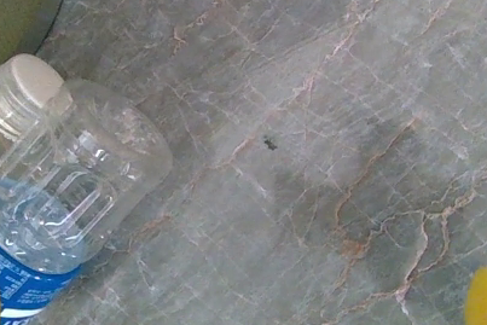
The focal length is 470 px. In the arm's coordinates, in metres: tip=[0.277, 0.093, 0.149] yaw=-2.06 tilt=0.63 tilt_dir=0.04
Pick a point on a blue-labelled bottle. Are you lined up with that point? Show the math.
Blue-labelled bottle: pixel (45, 210)
Spot straight below the gripper: (332, 207)
Error right in the image ~ -0.113 m
Error up in the image ~ 0.002 m
Image right, in the arm's axes = (cos(yaw), sin(yaw)) = (cos(-2.06), sin(-2.06)) = (-0.470, -0.883)
Image up, in the arm's axes = (-sin(yaw), cos(yaw)) = (0.883, -0.470)
Move = error right * image right + error up * image up = -0.113 * (-0.470, -0.883) + 0.002 * (0.883, -0.470) = (0.055, 0.099) m
New position = tip + move = (0.277, 0.093) + (0.055, 0.099) = (0.332, 0.192) m
Distance to move = sqrt(0.055**2 + 0.099**2) = 0.113 m
Lined up (within 0.02 m)? 0.113 >= 0.02, so no
